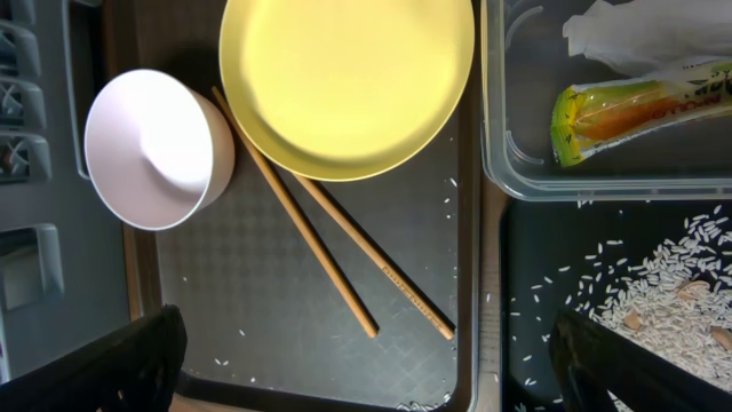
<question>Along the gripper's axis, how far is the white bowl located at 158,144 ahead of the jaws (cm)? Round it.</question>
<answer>Depth-wise, along the approach, the white bowl located at 158,144 lies in front of the fingers by 24 centimeters.</answer>
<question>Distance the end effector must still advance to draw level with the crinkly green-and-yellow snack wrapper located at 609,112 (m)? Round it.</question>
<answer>In the gripper's forward direction, the gap from the tips to the crinkly green-and-yellow snack wrapper located at 609,112 measures 0.15 meters.</answer>
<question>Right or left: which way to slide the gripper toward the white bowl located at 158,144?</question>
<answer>To grasp the white bowl located at 158,144, the jaws have to slide left.</answer>
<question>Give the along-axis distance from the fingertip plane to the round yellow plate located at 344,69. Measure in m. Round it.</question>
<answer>The fingertips would draw level with the round yellow plate located at 344,69 after a forward move of 0.22 meters.</answer>
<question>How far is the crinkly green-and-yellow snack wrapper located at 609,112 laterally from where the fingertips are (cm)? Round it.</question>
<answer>The lateral shift required before the jaws line up with the crinkly green-and-yellow snack wrapper located at 609,112 is 15 centimeters right.</answer>
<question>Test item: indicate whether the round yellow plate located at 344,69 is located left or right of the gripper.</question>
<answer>Aligning the TCP with the round yellow plate located at 344,69 requires a shift to the left.</answer>
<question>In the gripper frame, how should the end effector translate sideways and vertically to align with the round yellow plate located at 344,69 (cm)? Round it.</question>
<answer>To center the round yellow plate located at 344,69 on the tool axis, the gripper moves 1 centimeter left and 5 centimeters up.</answer>
